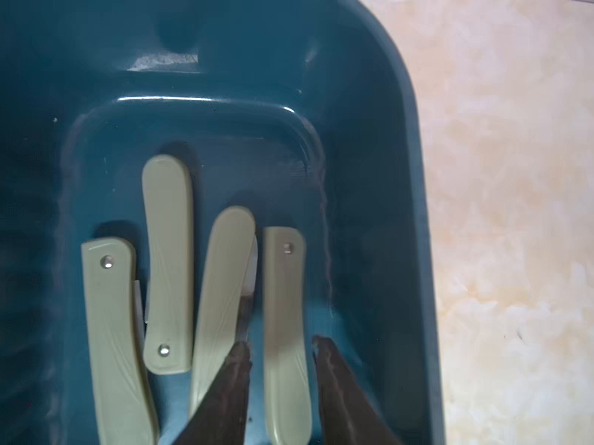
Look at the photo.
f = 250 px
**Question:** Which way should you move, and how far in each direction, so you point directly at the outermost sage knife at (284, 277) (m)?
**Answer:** right 0.002 m, up 0.005 m

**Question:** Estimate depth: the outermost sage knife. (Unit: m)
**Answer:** approx. 0.130 m

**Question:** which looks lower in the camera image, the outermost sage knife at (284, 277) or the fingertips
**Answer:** the fingertips

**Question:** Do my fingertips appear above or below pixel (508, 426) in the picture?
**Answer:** above

